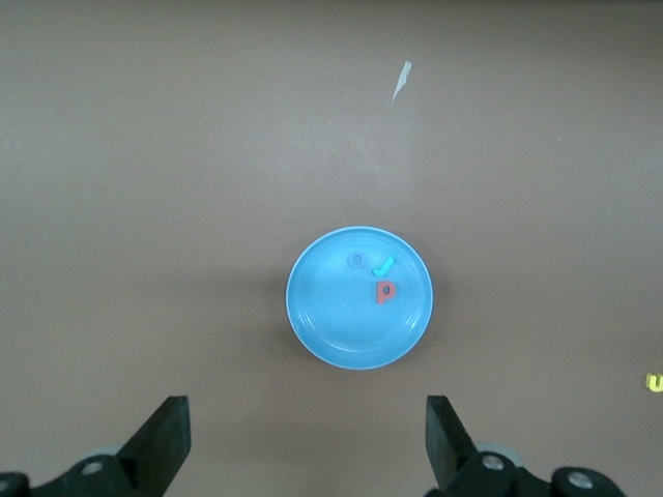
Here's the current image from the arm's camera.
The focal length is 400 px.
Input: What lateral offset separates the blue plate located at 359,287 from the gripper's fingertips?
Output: Roughly 4.5 cm to the right for the blue plate located at 359,287.
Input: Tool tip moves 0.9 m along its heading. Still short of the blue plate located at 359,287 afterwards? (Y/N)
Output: N
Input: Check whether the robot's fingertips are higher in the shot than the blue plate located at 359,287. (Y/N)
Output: N.
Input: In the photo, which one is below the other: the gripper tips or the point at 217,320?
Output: In the photo, the gripper tips are below the point at 217,320.
